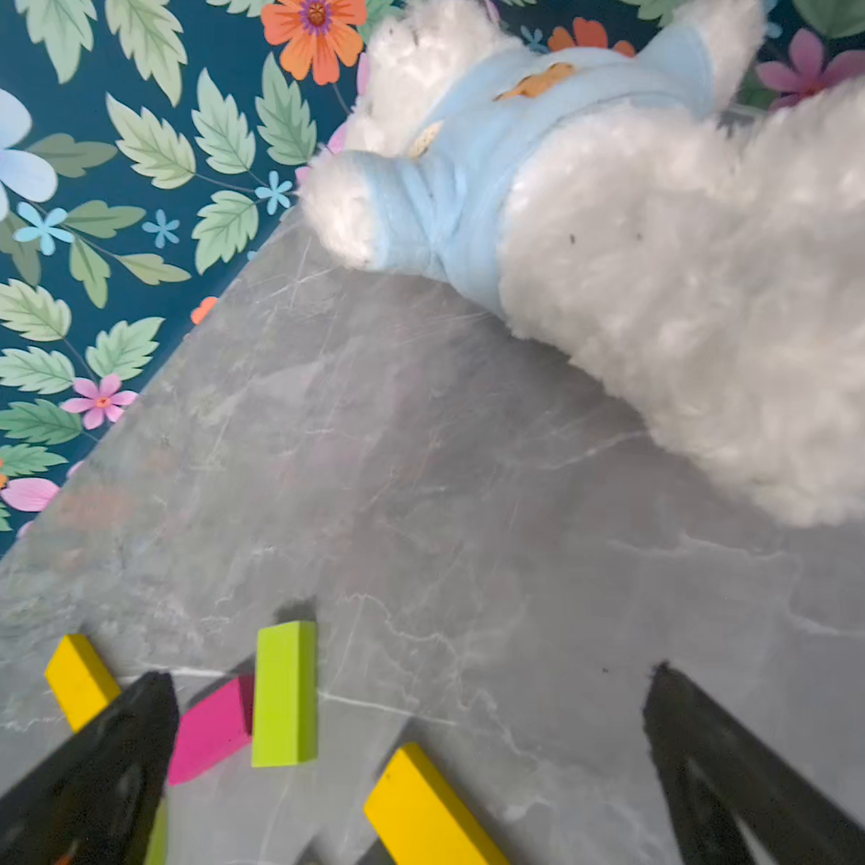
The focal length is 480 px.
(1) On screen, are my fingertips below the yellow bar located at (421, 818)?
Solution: no
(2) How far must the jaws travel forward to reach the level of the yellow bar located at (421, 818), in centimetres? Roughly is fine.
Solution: 5cm
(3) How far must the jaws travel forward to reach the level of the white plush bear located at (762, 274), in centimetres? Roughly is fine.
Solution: 5cm
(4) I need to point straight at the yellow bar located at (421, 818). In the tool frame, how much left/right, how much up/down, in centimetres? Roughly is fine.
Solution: 1cm right, then 13cm down
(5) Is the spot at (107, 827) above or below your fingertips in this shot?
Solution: below
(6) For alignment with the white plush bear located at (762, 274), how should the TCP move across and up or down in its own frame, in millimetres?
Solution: 83mm right, then 67mm up
